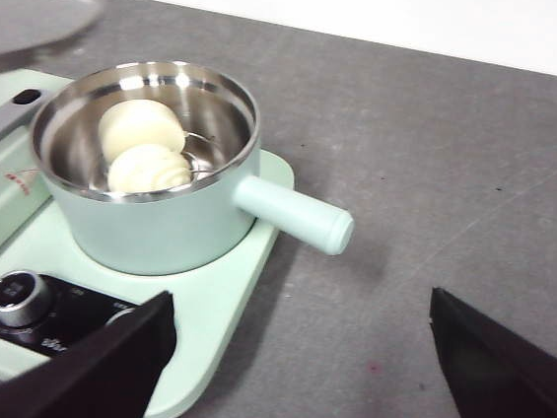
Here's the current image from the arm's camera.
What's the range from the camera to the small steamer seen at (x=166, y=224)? 29.6cm.
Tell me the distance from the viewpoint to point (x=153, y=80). 37.3cm.
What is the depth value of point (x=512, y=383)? 8.1cm.
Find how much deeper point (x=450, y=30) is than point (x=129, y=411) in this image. 56.5cm.
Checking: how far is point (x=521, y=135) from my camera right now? 55.1cm.
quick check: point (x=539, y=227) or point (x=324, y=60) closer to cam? Point (x=539, y=227).
